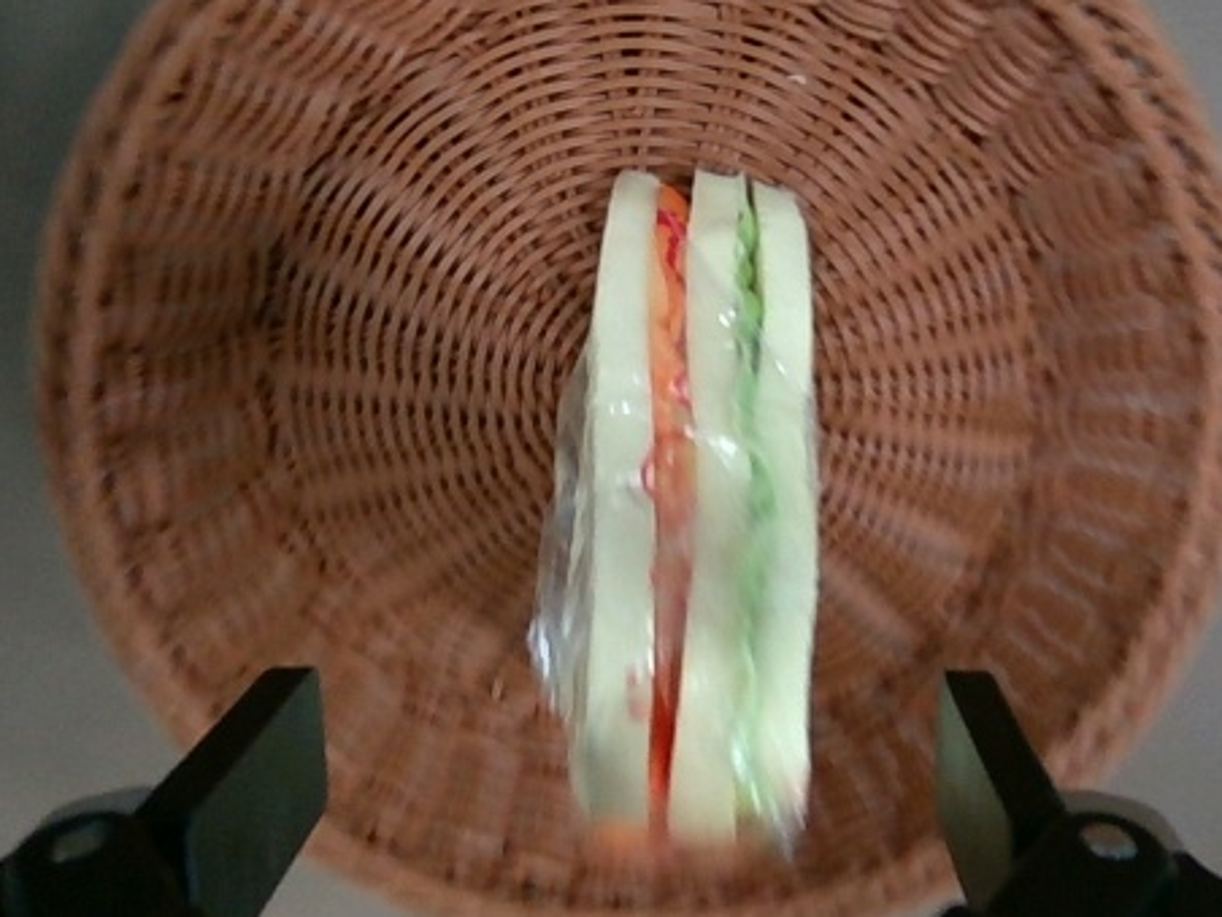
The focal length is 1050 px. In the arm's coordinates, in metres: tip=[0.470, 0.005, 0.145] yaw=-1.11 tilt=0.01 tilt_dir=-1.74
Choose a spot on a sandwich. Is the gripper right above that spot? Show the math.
Sandwich: pixel (693, 504)
Spot straight below the gripper: (654, 554)
Offset right in the image ~ 0.008 m
Offset up in the image ~ 0.009 m
Image right, in the arm's axes = (cos(yaw), sin(yaw)) = (cos(-1.11), sin(-1.11)) = (0.445, -0.896)
Image up, in the arm's axes = (-sin(yaw), cos(yaw)) = (0.896, 0.445)
Move = offset right * image right + offset up * image up = 0.008 * (0.445, -0.896) + 0.009 * (0.896, 0.445) = (0.012, -0.003) m
New position = tip + move = (0.470, 0.005) + (0.012, -0.003) = (0.482, 0.002) m
Length of the move = sqrt(0.012**2 + (-0.003)**2) = 0.012 m
Lined up (within 0.02 m)? 0.012 < 0.02, so yes
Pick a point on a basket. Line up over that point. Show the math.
Basket: pixel (304, 312)
Spot straight below the gripper: (654, 554)
Offset right in the image ~ -0.099 m
Offset up in the image ~ 0.042 m
Image right, in the arm's axes = (cos(yaw), sin(yaw)) = (cos(-1.11), sin(-1.11)) = (0.445, -0.896)
Image up, in the arm's axes = (-sin(yaw), cos(yaw)) = (0.896, 0.445)
Move = offset right * image right + offset up * image up = -0.099 * (0.445, -0.896) + 0.042 * (0.896, 0.445) = (-0.006, 0.107) m
New position = tip + move = (0.470, 0.005) + (-0.006, 0.107) = (0.464, 0.112) m
Length of the move = sqrt((-0.006)**2 + 0.107**2) = 0.107 m
Lined up already (within 0.02 m)? 0.107 >= 0.02, so no
